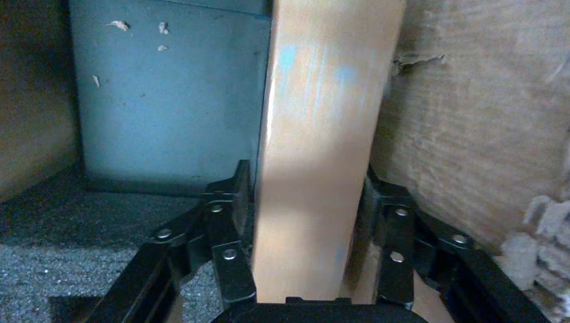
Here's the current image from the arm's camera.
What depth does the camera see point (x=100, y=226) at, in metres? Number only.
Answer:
0.233
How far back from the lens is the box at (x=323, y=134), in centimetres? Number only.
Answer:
12.3
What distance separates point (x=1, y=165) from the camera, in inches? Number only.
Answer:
8.9
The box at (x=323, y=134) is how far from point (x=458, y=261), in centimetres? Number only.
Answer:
6.6
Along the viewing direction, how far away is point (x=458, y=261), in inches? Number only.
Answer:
3.7
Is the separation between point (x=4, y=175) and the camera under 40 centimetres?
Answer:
Yes.
